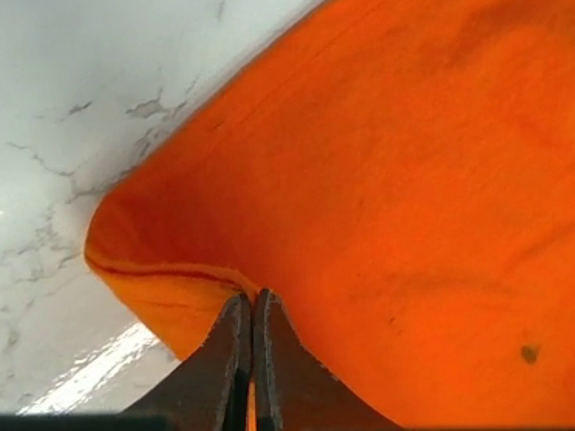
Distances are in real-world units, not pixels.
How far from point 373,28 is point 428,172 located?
7.5 cm

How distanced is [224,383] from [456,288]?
0.810ft

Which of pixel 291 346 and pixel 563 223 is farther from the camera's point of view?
pixel 563 223

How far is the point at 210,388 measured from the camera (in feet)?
0.285

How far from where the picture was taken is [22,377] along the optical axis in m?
0.198

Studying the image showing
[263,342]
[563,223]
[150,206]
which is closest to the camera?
[263,342]

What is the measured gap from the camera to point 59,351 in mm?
203

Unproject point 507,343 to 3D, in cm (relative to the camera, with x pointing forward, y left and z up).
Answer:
(36.9, -13.3, -7.8)

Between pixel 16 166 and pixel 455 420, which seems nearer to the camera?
pixel 16 166

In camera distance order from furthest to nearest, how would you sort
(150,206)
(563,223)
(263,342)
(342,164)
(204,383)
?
(563,223), (342,164), (150,206), (263,342), (204,383)

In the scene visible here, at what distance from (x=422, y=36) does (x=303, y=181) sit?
0.239 feet

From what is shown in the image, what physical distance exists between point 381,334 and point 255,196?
111 mm

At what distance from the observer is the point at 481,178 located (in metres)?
0.295

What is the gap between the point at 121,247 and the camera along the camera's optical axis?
0.632ft

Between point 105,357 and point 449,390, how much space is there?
21.5 centimetres

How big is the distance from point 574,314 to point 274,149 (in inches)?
10.74

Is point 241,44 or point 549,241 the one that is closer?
point 241,44

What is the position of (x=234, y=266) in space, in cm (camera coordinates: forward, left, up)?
(23.0, 2.0, -1.9)

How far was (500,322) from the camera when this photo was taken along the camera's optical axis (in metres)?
0.354

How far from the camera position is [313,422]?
75 mm

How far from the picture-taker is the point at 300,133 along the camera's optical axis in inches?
8.91

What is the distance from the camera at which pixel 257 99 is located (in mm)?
210

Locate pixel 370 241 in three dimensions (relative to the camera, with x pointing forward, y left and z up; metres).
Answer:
(0.268, -0.036, -0.012)
